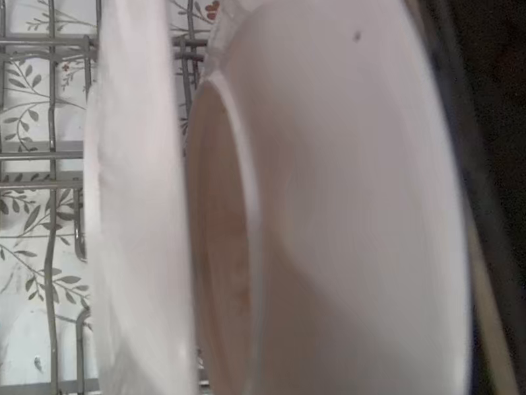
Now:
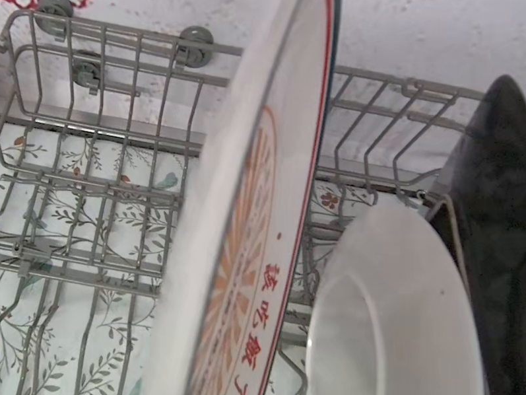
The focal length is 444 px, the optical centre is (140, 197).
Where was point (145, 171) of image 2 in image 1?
out of view
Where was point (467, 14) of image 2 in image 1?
out of view
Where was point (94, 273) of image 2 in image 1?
out of view
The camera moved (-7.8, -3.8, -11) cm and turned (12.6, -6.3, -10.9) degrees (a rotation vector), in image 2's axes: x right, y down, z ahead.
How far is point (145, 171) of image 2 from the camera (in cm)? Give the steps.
In image 1: out of view, so can't triangulate
Depth: about 41.0 cm
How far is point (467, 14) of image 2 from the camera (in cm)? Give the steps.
In image 1: out of view, so can't triangulate
Depth: about 32.8 cm
